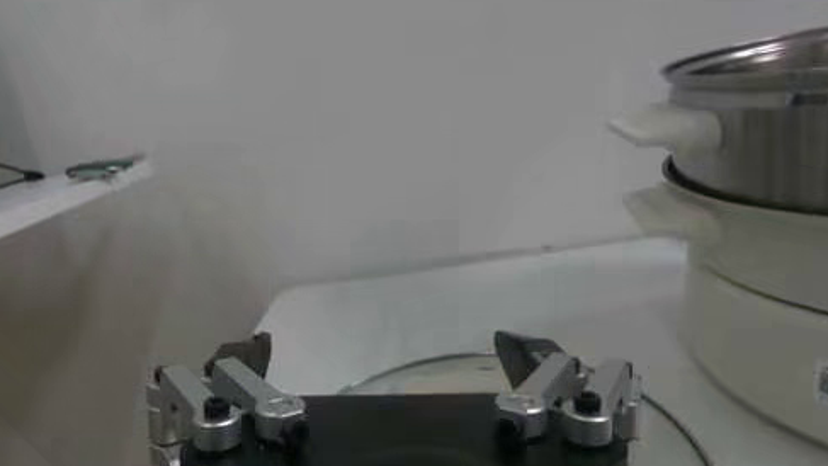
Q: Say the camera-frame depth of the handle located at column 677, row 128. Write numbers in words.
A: Thirteen inches.
